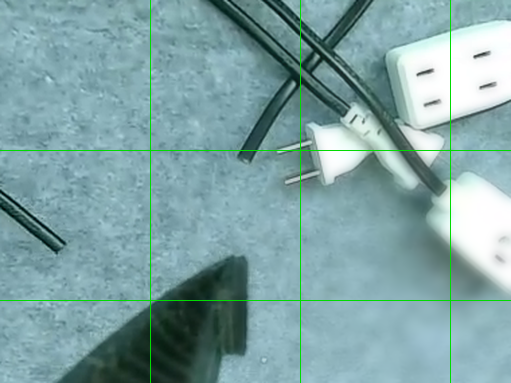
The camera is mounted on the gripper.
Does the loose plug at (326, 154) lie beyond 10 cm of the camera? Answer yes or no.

Yes

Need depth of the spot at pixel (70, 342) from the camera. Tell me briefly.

About 25.7 cm from the camera.

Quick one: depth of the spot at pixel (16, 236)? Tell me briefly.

Around 24.5 cm.

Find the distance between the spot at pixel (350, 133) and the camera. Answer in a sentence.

It's 23.3 cm away.

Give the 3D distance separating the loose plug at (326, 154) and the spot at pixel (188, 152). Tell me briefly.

About 5.4 cm, straight-line.

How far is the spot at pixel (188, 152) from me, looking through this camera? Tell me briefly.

Looks like 23.9 cm.

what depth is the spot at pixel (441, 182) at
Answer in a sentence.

It's 22.9 cm away.

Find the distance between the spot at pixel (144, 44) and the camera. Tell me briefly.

Estimated at 22.7 cm.

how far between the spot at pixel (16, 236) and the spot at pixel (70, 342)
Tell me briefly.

Best guess: 4.9 cm.

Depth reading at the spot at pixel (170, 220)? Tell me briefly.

24.6 cm from the camera.

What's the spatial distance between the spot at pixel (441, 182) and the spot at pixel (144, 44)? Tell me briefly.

Close to 12.4 cm.

